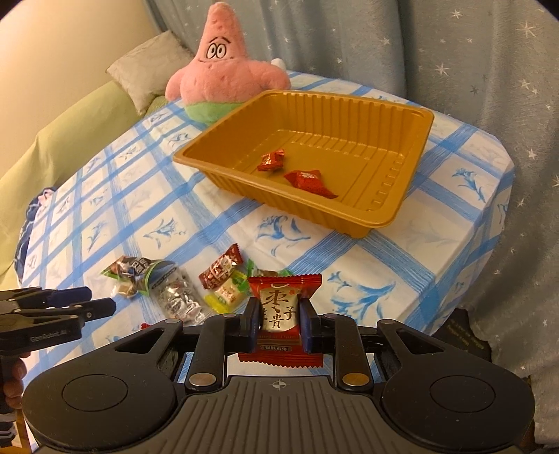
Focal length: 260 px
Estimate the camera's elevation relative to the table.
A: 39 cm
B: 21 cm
B
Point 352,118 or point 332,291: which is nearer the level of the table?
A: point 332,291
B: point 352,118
A
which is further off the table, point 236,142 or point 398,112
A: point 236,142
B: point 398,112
B
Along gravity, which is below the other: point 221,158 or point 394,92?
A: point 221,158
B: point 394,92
B
